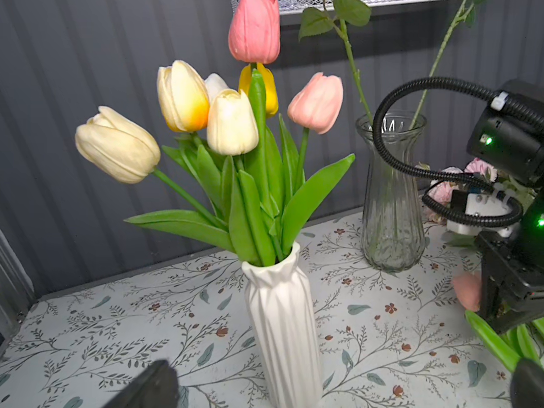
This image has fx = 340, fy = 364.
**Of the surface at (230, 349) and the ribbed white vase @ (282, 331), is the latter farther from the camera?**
no

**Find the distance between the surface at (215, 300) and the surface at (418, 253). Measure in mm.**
I'd say 312 millimetres.

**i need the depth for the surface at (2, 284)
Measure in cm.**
It's about 62.4 centimetres away.

